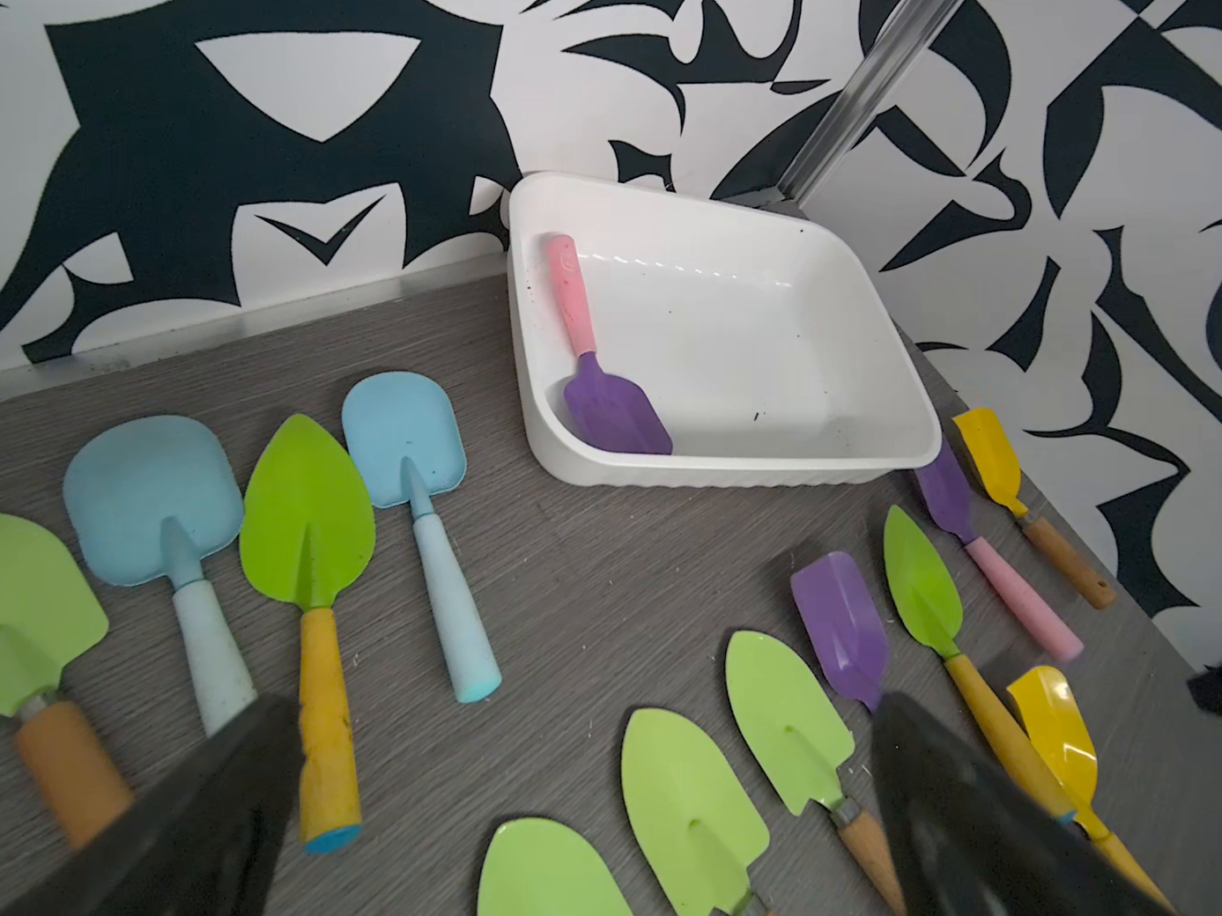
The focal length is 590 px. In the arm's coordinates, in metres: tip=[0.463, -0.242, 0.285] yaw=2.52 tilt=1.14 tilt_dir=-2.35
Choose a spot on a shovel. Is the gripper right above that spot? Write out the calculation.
Shovel: pixel (611, 412)
Going straight down, the gripper lands at: (404, 829)
Offset right in the image: about 0.108 m
Offset up in the image: about 0.237 m
Image right, in the arm's axes = (cos(yaw), sin(yaw)) = (cos(2.52), sin(2.52)) = (-0.813, 0.582)
Image up, in the arm's axes = (-sin(yaw), cos(yaw)) = (-0.582, -0.813)
Move = offset right * image right + offset up * image up = 0.108 * (-0.813, 0.582) + 0.237 * (-0.582, -0.813) = (-0.226, -0.130) m
Target = tip + move = (0.463, -0.242) + (-0.226, -0.130) = (0.237, -0.372) m
Distance to move = sqrt((-0.226)^2 + (-0.130)^2) = 0.261 m
Lined up (within 0.02 m)? 0.261 >= 0.02, so no
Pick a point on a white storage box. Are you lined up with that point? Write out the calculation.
White storage box: pixel (714, 471)
Going straight down, the gripper lands at: (404, 829)
Offset right in the image: about 0.166 m
Offset up in the image: about 0.184 m
Image right, in the arm's axes = (cos(yaw), sin(yaw)) = (cos(2.52), sin(2.52)) = (-0.813, 0.582)
Image up, in the arm's axes = (-sin(yaw), cos(yaw)) = (-0.582, -0.813)
Move = offset right * image right + offset up * image up = 0.166 * (-0.813, 0.582) + 0.184 * (-0.582, -0.813) = (-0.242, -0.053) m
Target = tip + move = (0.463, -0.242) + (-0.242, -0.053) = (0.221, -0.295) m
Distance to move = sqrt((-0.242)^2 + (-0.053)^2) = 0.248 m
Lined up (within 0.02 m)? 0.248 >= 0.02, so no
